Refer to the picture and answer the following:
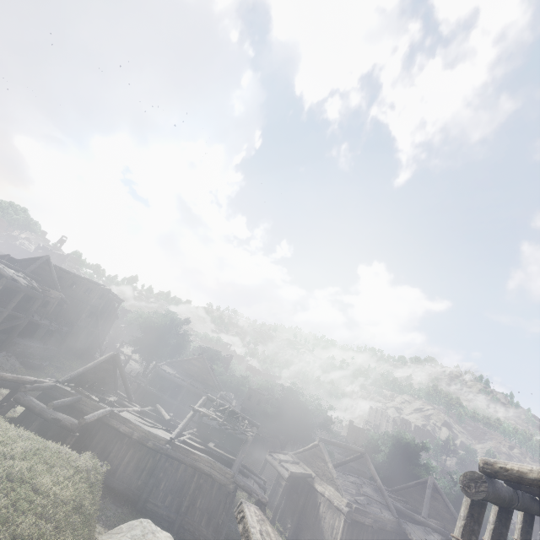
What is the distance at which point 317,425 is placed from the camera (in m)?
37.2

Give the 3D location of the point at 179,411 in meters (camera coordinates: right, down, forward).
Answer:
(-11.71, 18.24, 34.84)

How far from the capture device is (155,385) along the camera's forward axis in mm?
35625

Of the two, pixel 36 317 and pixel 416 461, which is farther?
pixel 416 461

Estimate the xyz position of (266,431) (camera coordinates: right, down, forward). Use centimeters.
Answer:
(-53, 2240, 3744)

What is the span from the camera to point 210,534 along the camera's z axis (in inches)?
600

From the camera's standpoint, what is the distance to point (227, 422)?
20.0m

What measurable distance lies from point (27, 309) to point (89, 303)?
7.80 meters

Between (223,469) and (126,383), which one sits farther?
(126,383)

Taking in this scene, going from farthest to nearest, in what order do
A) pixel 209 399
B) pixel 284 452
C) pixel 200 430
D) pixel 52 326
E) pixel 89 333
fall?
pixel 89 333
pixel 52 326
pixel 284 452
pixel 200 430
pixel 209 399

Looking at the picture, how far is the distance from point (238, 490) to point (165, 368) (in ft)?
54.3

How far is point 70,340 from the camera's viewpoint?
38.1 meters

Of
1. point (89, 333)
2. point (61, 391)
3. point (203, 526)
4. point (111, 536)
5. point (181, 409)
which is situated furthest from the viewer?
point (89, 333)

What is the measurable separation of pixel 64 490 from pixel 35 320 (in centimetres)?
2502

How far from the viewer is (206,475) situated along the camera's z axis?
16578 mm

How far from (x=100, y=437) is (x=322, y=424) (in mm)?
28915

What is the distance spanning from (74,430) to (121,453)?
333 cm

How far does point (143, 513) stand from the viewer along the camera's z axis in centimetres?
1547

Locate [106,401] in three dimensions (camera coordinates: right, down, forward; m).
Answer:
(-12.19, 9.79, 20.16)

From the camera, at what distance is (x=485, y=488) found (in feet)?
20.2

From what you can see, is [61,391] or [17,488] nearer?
[17,488]

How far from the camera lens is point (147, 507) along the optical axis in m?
15.7

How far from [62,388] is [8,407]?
281 cm
